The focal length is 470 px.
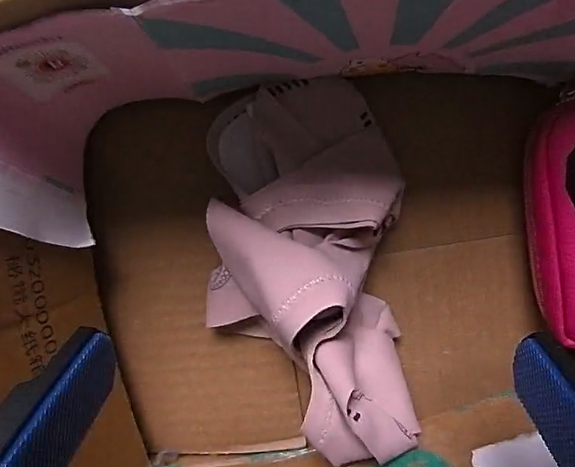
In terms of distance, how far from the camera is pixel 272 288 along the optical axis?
0.154 metres

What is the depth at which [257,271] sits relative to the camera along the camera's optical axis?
0.512ft

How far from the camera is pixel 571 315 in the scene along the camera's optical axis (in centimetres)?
15.7

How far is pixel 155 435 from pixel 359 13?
0.602 feet

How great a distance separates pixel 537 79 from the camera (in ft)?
0.562

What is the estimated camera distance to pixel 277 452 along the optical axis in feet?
0.601

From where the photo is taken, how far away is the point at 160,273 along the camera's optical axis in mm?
186

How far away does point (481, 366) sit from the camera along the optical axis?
18.9 cm

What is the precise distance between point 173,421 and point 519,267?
6.38 inches

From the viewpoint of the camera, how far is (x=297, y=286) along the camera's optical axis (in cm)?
15.2

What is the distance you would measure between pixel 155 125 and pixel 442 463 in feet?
0.546

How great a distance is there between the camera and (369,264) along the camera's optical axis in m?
0.178

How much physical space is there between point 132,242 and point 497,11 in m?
0.156

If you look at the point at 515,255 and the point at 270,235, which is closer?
the point at 270,235

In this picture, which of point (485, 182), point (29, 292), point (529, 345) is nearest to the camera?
point (529, 345)

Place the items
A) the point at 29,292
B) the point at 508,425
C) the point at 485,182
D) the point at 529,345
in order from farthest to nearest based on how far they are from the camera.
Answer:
1. the point at 485,182
2. the point at 508,425
3. the point at 29,292
4. the point at 529,345

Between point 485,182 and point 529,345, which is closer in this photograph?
point 529,345

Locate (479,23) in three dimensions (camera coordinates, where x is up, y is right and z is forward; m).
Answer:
(0.063, 0.057, 0.124)

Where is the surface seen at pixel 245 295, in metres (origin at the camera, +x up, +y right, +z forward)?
(-0.022, -0.015, 0.167)

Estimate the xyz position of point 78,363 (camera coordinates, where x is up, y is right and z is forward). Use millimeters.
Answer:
(-29, -46, 96)

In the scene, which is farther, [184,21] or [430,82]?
[430,82]

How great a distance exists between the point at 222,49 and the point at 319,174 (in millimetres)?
59

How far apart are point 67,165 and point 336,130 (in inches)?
4.03
